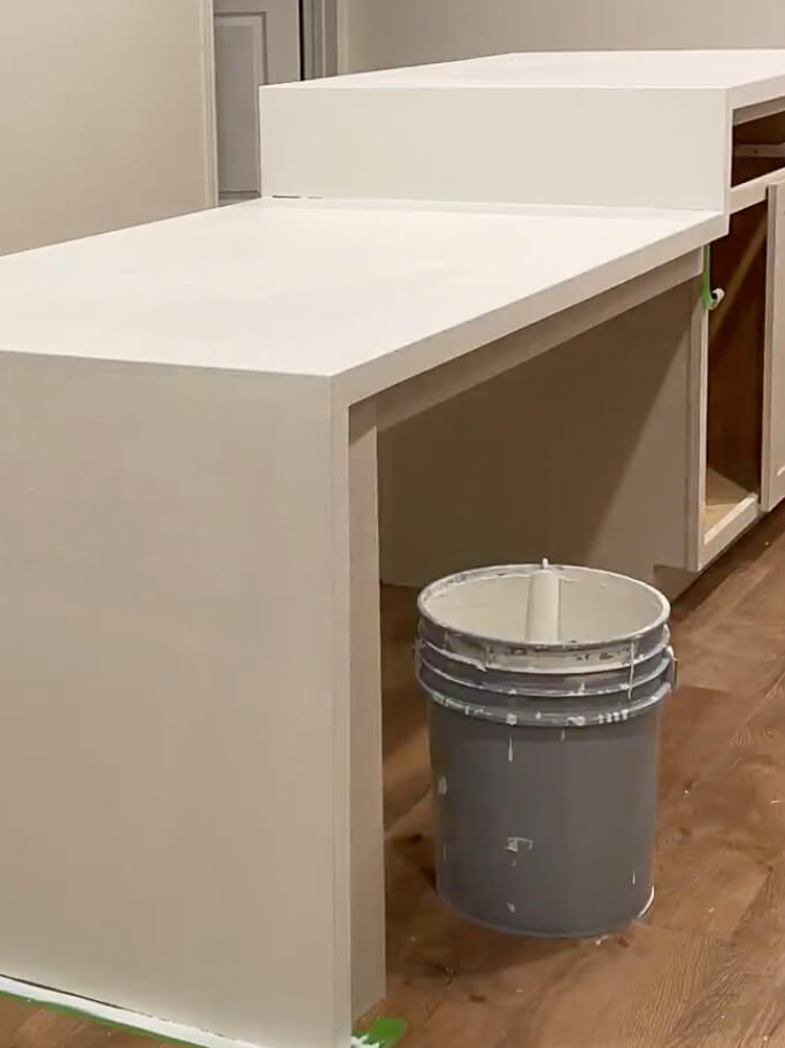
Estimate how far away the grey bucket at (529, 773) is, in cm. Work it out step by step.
Opposite edges: (543, 560), (543, 939)
Physical size: about 40.1 cm
Size in pixels = 939 - 560 = 379 px
Focal length: about 1930 px
Distance from the camera = focal length * physical size / size in pixels = 1930 * 40.1 / 379 = 204.2 cm
